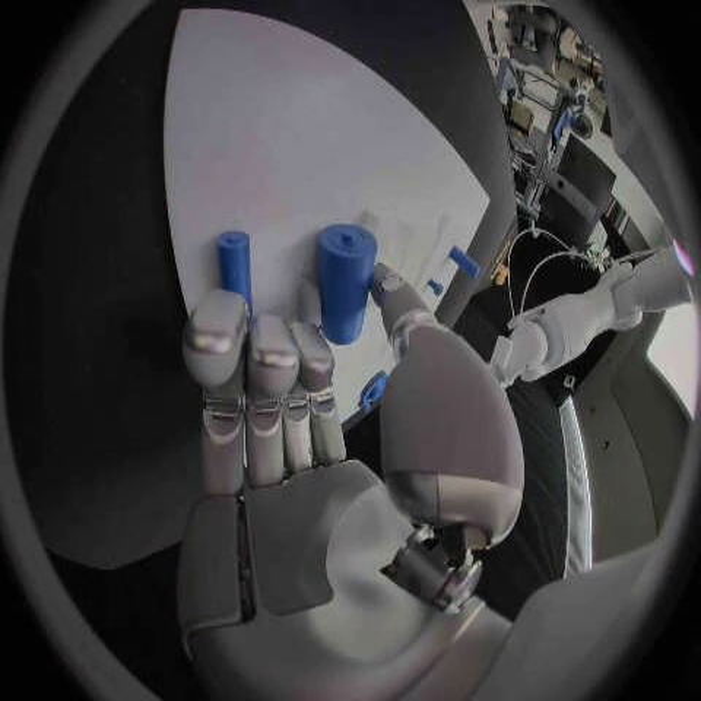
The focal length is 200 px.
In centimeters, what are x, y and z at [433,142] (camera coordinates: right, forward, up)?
(6.6, 11.1, 12.7)

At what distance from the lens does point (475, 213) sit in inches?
9.12

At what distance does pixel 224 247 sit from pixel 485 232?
0.459 meters

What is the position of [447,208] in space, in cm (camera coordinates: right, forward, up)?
(10.8, 17.5, 12.1)

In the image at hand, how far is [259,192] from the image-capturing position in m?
0.072

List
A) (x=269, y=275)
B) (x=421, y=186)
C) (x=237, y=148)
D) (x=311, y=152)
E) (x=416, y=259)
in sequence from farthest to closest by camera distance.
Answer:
(x=416, y=259)
(x=421, y=186)
(x=269, y=275)
(x=311, y=152)
(x=237, y=148)

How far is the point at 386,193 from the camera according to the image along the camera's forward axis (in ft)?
0.388

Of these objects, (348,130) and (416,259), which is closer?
(348,130)

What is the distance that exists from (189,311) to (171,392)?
0.177 ft

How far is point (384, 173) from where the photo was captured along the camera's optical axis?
0.350 feet

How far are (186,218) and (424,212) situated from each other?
0.582 feet

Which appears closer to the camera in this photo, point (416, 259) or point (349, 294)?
point (349, 294)

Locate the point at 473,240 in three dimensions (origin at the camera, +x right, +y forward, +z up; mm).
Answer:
(236, 300, 162)

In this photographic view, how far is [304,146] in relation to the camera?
7.1 cm

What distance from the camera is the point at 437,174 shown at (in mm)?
135

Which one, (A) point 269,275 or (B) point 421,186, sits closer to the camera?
(A) point 269,275

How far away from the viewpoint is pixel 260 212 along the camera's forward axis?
0.078m

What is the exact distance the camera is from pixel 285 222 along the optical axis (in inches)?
3.54

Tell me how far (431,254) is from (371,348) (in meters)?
0.120

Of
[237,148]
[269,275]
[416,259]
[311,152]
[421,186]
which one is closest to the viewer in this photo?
[237,148]

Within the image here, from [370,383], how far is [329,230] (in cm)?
25.8

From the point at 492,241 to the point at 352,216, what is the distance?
509 mm

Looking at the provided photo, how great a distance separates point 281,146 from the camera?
6.5 cm
